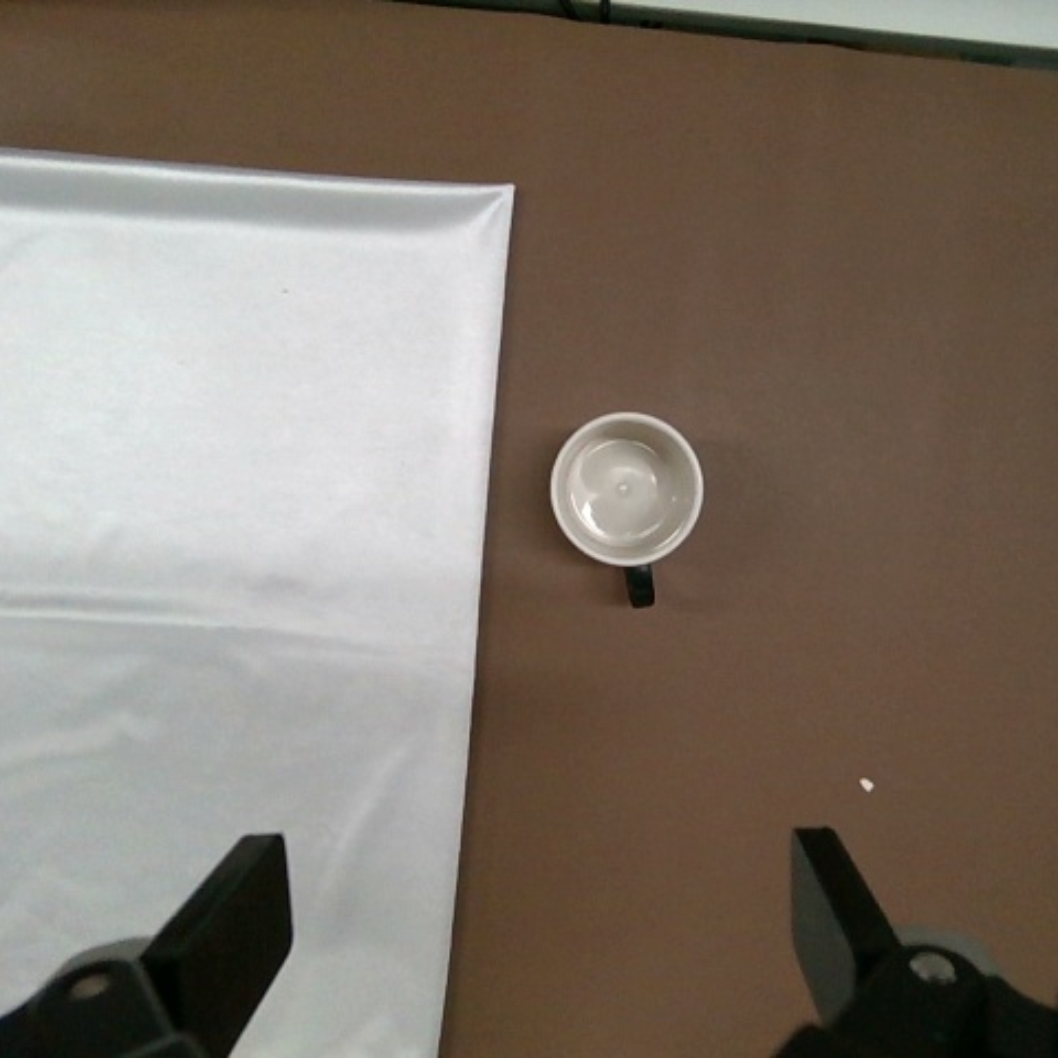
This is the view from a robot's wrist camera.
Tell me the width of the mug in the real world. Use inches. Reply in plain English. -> The true width of the mug is 4.0 inches.
